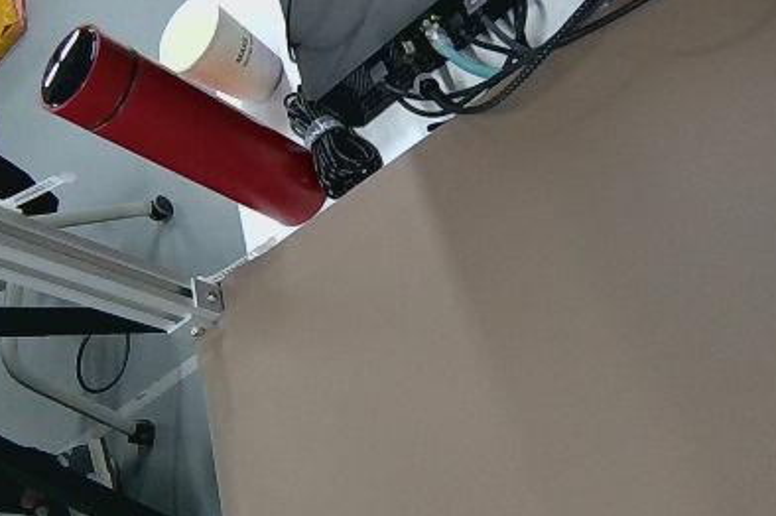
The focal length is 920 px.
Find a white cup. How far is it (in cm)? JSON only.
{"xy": [209, 48], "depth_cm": 77.6}
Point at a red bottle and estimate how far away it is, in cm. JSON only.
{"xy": [101, 85], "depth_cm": 59.5}
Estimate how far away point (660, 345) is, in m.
0.454
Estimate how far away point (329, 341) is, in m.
0.591
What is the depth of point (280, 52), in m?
0.836
